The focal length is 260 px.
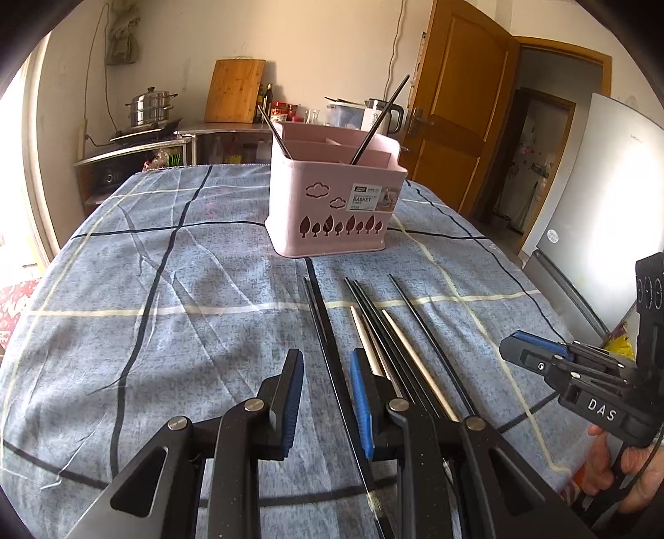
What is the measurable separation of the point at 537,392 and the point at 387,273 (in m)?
0.225

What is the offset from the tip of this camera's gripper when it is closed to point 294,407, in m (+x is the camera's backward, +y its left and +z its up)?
(0.044, 0.012, -0.008)

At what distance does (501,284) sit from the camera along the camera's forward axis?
0.326 metres

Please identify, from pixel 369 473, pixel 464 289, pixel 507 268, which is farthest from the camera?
pixel 507 268

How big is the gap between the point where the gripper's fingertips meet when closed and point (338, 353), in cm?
6.9

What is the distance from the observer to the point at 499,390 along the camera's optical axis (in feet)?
0.611

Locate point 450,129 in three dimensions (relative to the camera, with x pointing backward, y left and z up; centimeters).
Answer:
(-124.3, -76.4, 101.3)

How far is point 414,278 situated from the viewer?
292mm

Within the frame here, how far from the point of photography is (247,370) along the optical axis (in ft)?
0.560

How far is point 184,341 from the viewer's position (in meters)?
0.176

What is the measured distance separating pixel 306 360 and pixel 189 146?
1.249m

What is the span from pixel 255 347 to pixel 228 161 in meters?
1.514

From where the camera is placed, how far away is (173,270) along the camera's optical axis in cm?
23.0

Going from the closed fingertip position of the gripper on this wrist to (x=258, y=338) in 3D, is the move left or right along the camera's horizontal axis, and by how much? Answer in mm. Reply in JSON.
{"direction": "left", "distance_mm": 55}

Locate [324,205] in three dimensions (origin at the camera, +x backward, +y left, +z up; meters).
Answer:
(-0.261, 0.005, 0.090)

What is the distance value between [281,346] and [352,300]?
0.284ft

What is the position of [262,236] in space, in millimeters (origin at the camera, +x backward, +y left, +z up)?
(-309, 83, 68)

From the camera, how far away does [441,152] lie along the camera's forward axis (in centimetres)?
135.2

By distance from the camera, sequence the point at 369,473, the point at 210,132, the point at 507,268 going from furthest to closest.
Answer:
the point at 210,132
the point at 507,268
the point at 369,473

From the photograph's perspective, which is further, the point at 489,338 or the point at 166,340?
the point at 489,338

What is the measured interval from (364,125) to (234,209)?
1144mm

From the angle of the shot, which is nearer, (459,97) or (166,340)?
(166,340)

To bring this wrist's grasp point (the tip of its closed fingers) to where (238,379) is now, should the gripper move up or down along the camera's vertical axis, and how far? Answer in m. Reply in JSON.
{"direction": "down", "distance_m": 0.028}

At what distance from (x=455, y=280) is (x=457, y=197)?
1.679 meters

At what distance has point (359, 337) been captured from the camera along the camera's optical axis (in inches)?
8.37

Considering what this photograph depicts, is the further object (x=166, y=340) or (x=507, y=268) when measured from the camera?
(x=507, y=268)

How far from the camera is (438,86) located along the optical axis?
3.397ft
